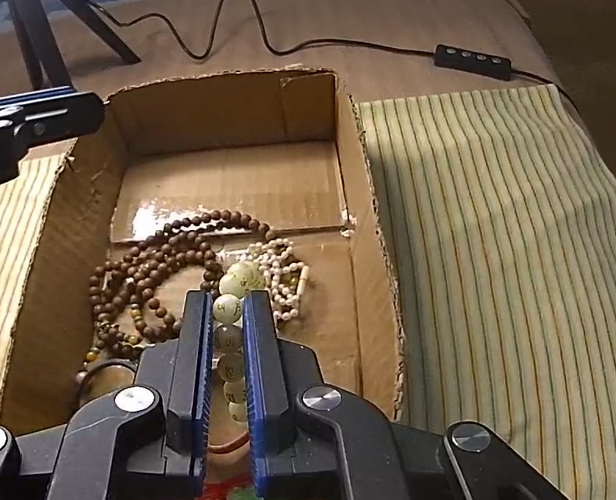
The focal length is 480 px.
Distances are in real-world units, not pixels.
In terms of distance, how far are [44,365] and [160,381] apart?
0.560 ft

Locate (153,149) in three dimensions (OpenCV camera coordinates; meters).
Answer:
(-0.111, -0.072, 0.330)

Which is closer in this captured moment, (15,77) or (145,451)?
(145,451)

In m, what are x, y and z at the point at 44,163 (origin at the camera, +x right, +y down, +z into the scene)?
(-0.213, -0.066, 0.345)

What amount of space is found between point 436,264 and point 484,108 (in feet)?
0.473

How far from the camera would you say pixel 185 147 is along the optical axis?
33.1cm

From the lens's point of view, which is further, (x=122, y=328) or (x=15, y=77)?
(x=15, y=77)

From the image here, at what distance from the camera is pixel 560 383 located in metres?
0.236

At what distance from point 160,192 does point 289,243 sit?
0.101 meters

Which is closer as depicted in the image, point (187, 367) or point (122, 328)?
point (187, 367)

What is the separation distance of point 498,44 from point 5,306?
463mm

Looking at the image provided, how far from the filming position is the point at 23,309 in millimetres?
210

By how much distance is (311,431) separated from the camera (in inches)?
3.13

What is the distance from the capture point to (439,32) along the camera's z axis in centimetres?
40.9

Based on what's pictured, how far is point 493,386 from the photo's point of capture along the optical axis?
239mm

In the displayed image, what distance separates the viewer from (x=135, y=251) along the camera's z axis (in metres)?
0.286

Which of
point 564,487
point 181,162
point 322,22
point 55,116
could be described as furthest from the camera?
point 322,22

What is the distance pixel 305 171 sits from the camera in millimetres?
317

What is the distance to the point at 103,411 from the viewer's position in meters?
0.073

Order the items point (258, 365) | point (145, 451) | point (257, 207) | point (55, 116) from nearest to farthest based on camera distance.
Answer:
point (145, 451) < point (258, 365) < point (55, 116) < point (257, 207)

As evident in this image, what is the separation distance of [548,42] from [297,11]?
0.765 metres

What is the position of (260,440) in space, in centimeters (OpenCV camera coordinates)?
(-0.7, 3.2, 7.7)

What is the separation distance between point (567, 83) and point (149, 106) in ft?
2.861
